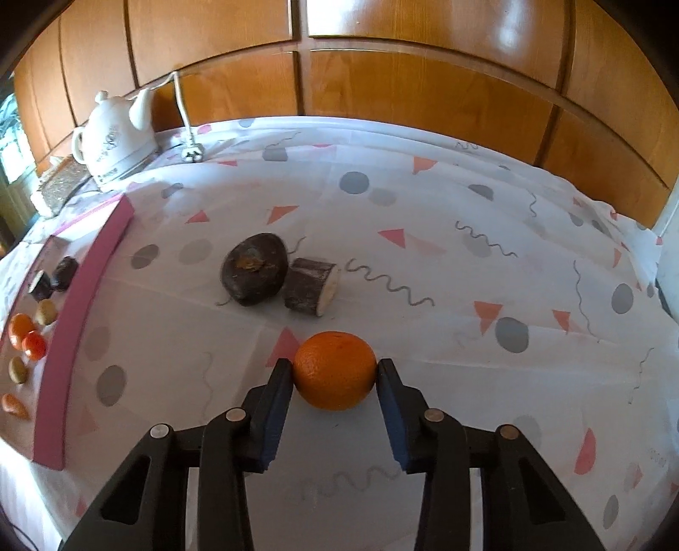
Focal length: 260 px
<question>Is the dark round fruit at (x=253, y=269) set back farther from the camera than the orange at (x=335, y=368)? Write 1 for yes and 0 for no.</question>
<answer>1</answer>
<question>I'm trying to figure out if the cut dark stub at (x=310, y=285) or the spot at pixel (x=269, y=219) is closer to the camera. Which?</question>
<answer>The cut dark stub at (x=310, y=285).</answer>
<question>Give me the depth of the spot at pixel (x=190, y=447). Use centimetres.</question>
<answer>6.1 cm.</answer>
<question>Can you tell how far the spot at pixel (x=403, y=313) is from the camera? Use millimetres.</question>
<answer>163 mm.</answer>
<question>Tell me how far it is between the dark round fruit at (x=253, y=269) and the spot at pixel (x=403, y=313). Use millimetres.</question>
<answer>98 mm.</answer>
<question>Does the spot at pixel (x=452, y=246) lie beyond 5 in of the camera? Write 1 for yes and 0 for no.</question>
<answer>1</answer>
